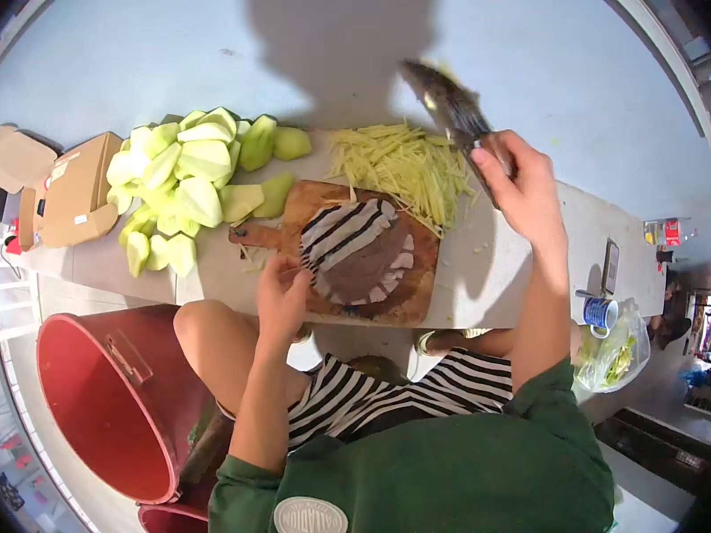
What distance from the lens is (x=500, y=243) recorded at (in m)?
0.55

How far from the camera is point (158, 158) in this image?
367 millimetres

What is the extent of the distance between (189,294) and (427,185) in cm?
51.7

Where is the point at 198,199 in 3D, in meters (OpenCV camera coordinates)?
(-0.271, -0.116, 0.405)

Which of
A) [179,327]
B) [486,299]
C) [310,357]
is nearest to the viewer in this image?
[179,327]

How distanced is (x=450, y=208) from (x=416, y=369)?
0.59 meters

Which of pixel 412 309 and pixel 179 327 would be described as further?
pixel 412 309

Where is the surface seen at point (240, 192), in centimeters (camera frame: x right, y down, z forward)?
(-20.5, -13.3, 44.6)

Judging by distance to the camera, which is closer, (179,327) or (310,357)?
(179,327)

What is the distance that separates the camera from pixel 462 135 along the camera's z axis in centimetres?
27.0

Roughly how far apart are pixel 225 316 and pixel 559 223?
0.46 m

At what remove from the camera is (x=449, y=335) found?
0.78 metres

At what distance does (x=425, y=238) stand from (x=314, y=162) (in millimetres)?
261

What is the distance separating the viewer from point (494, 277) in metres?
0.55

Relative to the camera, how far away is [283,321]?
320 millimetres

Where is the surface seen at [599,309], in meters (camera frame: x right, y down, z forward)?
(0.681, 0.120, 0.524)

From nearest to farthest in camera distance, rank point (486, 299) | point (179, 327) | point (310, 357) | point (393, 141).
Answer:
point (179, 327) < point (393, 141) < point (486, 299) < point (310, 357)

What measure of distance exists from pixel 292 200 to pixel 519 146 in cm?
37.8

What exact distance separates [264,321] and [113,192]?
493mm

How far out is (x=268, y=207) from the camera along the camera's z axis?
0.48 m

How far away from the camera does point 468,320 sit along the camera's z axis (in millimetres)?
541

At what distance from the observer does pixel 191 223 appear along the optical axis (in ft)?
1.40
